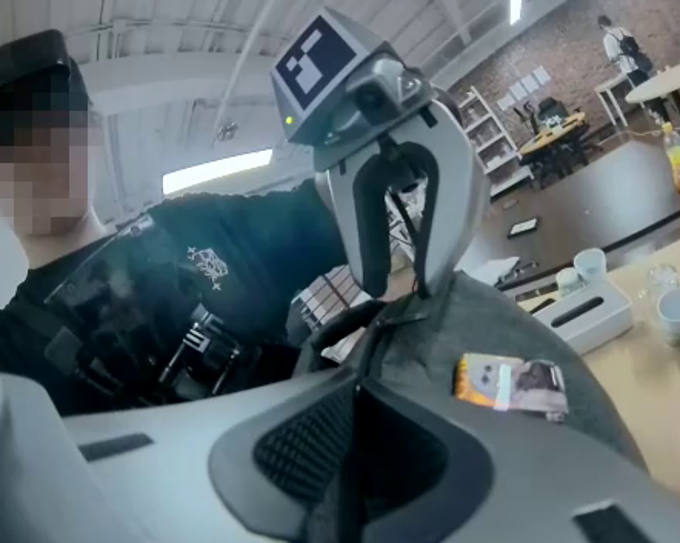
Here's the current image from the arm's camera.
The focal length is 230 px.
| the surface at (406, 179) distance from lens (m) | 0.175 |
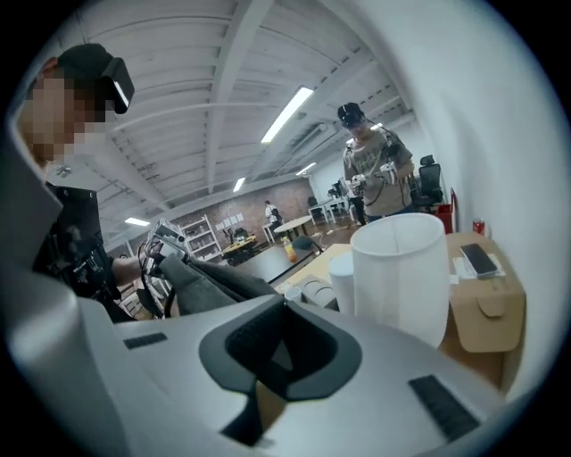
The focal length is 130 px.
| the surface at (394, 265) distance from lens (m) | 0.099 |
